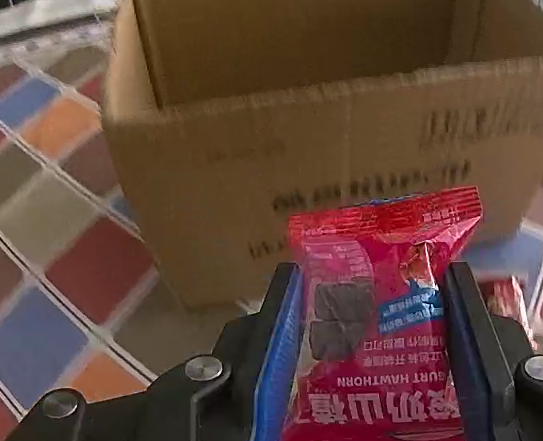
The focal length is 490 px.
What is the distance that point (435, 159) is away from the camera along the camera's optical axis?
22.6cm

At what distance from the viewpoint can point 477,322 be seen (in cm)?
9.3

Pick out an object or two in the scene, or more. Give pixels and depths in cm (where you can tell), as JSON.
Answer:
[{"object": "red hawthorn packet", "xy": [377, 328], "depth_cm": 11.3}, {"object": "cardboard box", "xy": [329, 87]}]

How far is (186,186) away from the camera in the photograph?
213 mm

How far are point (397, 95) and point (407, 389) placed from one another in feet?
0.41

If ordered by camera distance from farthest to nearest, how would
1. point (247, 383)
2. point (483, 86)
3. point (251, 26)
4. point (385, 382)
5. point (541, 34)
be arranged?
point (251, 26) > point (541, 34) > point (483, 86) > point (385, 382) > point (247, 383)

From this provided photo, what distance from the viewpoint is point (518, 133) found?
22.1cm

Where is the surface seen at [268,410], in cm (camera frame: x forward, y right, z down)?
(8.3, -0.2, 3.4)

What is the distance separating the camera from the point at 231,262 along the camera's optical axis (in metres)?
0.27

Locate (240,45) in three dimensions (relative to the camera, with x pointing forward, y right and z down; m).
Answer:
(0.318, -0.024, -0.117)

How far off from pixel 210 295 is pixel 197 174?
10.4 cm

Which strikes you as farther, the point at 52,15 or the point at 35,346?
the point at 52,15

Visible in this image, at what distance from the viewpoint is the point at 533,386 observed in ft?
0.24

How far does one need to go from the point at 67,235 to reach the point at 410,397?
0.31m

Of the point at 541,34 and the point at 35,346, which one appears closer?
the point at 541,34

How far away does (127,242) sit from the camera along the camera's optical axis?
344 millimetres

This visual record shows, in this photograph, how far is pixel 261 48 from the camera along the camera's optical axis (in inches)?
12.70

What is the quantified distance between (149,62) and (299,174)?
0.16 m
